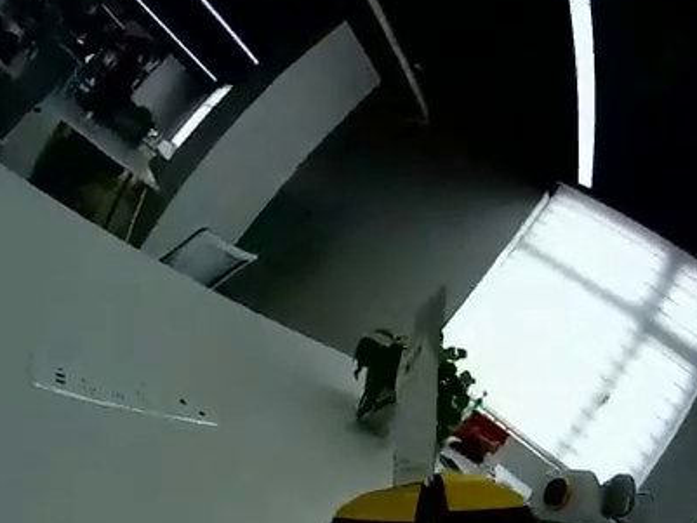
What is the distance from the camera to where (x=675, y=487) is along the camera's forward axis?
1223 mm

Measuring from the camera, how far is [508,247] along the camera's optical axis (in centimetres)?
253.3

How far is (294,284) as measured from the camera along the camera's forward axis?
3254 millimetres

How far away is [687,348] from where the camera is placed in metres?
1.602

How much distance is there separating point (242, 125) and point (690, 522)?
4.102 metres

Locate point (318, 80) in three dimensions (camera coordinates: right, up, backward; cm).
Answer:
(-29.0, 144.6, -270.0)

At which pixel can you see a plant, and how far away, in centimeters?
(452, 386), 91.7 centimeters

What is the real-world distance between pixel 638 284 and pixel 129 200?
13.868ft

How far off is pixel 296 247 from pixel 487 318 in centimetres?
184.2

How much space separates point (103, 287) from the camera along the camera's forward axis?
575 mm

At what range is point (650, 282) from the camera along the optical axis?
192.4 centimetres

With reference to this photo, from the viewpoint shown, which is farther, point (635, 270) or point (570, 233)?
point (570, 233)

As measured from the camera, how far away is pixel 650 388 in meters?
1.651

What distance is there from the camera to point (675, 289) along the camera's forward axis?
180.2 centimetres

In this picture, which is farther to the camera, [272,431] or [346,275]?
[346,275]

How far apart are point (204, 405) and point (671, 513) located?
8.450 feet

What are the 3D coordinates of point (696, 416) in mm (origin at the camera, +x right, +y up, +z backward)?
(2122, -914, -1347)

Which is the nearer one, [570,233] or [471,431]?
[471,431]
